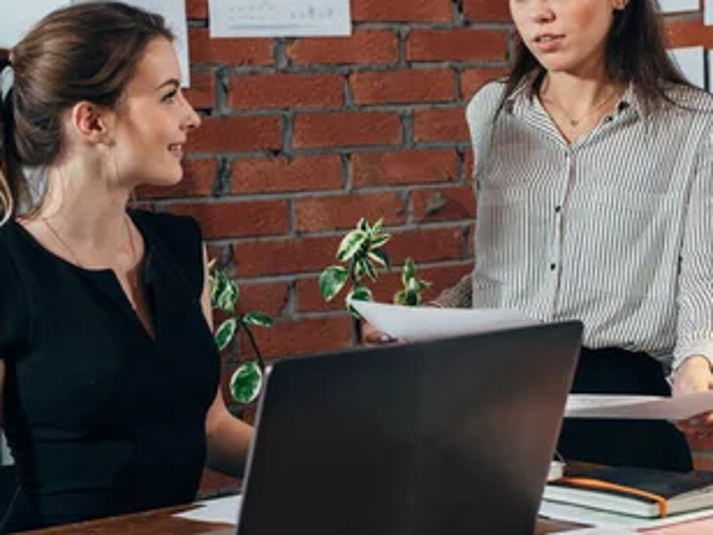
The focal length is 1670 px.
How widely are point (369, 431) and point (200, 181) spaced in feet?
5.49

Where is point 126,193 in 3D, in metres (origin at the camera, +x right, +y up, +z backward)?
(-0.33, 0.11, -2.44)

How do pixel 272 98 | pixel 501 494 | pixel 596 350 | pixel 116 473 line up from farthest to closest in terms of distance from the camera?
1. pixel 272 98
2. pixel 596 350
3. pixel 116 473
4. pixel 501 494

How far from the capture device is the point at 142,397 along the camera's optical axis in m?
2.36

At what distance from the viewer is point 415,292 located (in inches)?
125

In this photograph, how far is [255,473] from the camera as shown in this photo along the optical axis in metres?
1.54

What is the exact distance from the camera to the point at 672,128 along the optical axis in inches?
109

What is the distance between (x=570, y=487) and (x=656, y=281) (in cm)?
73

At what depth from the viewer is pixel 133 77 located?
2436mm

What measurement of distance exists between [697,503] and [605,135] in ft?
3.08

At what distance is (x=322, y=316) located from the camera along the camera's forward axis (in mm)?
3386

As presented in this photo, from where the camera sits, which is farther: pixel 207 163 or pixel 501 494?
pixel 207 163

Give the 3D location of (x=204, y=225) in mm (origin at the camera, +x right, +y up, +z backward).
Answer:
(-290, 80, -3223)

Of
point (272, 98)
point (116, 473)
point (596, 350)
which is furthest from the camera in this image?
point (272, 98)

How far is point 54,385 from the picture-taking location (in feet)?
7.59

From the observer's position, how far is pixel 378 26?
3450mm

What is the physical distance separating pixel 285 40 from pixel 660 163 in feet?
2.92

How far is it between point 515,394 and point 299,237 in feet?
5.40

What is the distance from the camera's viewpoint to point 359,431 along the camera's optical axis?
1.59 m

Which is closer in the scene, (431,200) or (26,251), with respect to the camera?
(26,251)

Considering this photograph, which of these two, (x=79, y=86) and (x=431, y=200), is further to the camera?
(x=431, y=200)

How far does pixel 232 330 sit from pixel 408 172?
0.62 m

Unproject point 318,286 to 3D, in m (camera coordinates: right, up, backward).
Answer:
(-0.08, -0.04, -3.37)
